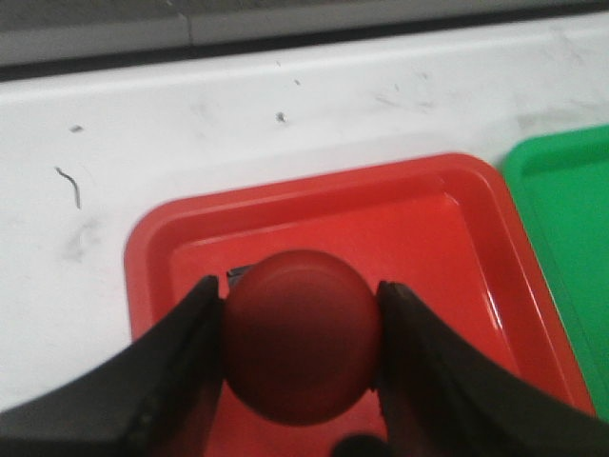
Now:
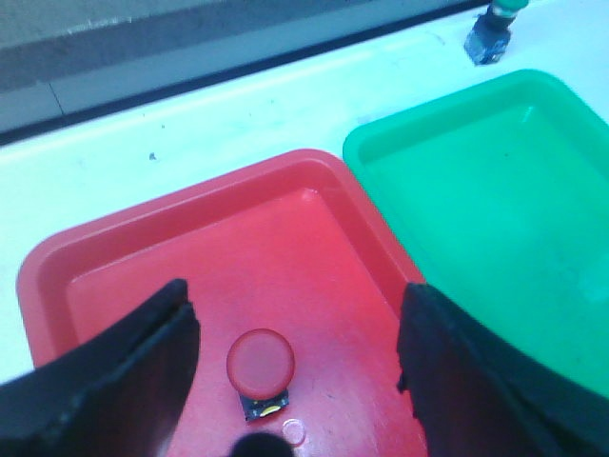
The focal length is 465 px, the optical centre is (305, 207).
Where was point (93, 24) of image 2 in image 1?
out of view
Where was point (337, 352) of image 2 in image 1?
hidden
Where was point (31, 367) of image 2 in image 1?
[126, 337]
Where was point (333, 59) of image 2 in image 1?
[505, 35]
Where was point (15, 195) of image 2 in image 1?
[130, 132]
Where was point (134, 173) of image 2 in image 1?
[258, 134]
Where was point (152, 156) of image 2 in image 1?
[281, 117]
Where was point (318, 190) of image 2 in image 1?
[460, 200]
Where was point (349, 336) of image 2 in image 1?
hidden
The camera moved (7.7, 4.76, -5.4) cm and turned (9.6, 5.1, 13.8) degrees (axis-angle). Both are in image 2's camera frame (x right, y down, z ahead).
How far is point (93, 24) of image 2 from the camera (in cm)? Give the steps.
Same point in image 1: out of view, so can't triangulate
Depth by eye ≈ 36.1 cm
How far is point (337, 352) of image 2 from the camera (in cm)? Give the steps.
Same point in image 1: hidden, so can't triangulate
Depth by eye ≈ 34.3 cm
